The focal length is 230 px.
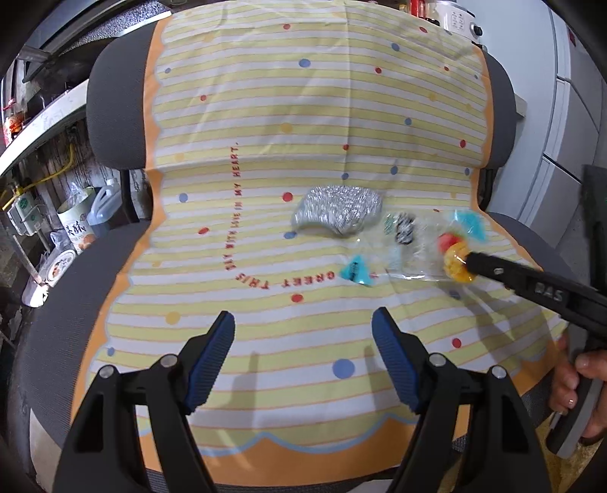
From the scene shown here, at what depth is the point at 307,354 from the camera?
15.3 centimetres

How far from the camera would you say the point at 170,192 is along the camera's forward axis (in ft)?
1.004

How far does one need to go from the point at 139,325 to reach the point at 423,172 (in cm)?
43.3

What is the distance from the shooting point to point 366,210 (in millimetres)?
274

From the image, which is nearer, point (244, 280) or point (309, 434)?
point (309, 434)

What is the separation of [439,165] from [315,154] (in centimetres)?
21.6

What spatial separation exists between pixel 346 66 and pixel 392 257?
0.817 ft

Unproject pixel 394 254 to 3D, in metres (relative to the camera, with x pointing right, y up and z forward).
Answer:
(0.098, 0.001, 0.236)

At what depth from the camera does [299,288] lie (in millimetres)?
201

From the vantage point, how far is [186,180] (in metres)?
0.300

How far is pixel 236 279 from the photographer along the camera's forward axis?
214 millimetres

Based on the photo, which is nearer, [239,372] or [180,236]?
[239,372]

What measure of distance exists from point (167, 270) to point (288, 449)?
0.208m

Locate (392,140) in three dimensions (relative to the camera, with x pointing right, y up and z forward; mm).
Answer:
(128, 165, 288)

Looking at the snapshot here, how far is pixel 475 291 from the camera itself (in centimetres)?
19.9

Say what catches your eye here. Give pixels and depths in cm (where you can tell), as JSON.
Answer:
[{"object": "jug", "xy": [103, 209]}, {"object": "grey chair", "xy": [114, 95]}, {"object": "cloth", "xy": [304, 114], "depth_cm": 26.1}, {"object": "bag", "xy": [414, 243]}]

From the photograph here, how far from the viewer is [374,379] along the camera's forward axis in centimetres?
13.5

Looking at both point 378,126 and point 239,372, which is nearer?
point 239,372
